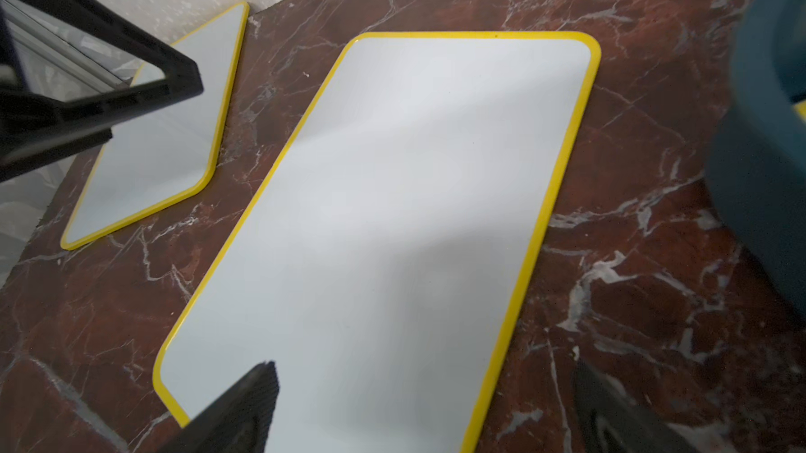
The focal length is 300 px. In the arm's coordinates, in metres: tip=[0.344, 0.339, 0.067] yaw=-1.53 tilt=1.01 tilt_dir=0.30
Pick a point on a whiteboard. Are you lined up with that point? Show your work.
Whiteboard: pixel (365, 282)
Where the gripper would land if lowered straight down: (470, 379)
Offset right in the image ≈ -0.059 m
Offset up in the image ≈ 0.046 m
Image right, in the arm's axes = (cos(yaw), sin(yaw)) = (cos(-1.53), sin(-1.53)) = (0.041, -0.999)
Image up, in the arm's axes = (-sin(yaw), cos(yaw)) = (0.999, 0.041)
Move = offset right × image right + offset up × image up = -0.059 × (0.041, -0.999) + 0.046 × (0.999, 0.041) = (0.044, 0.061) m
Target = tip + move = (0.344, 0.339) + (0.044, 0.061) = (0.388, 0.400) m
Distance to move = √(0.044² + 0.061²) = 0.075 m
Lined up (within 0.02 m)? 0.075 ≥ 0.02, so no
